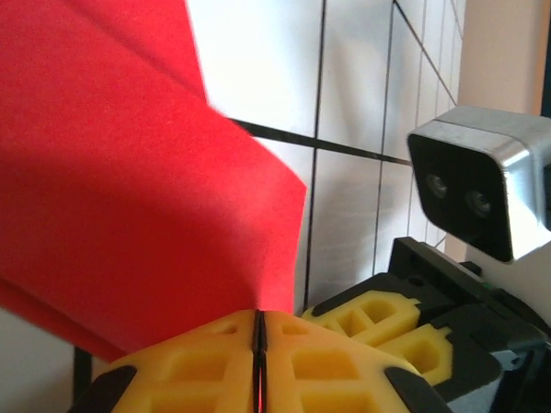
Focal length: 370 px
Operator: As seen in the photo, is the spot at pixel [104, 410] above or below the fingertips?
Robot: below
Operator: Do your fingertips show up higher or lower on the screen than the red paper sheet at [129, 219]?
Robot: lower
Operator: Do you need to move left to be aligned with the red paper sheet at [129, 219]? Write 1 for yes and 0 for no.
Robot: 1
